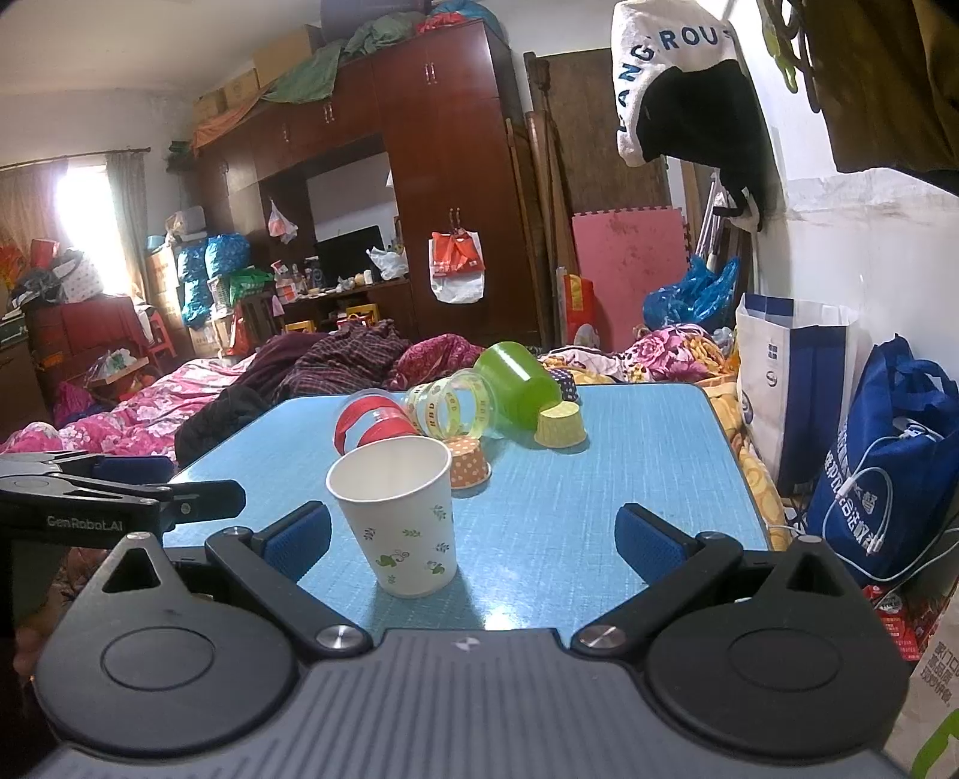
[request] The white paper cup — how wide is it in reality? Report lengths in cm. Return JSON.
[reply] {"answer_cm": 5.5}
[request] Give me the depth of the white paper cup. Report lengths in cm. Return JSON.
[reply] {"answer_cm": 21.4}
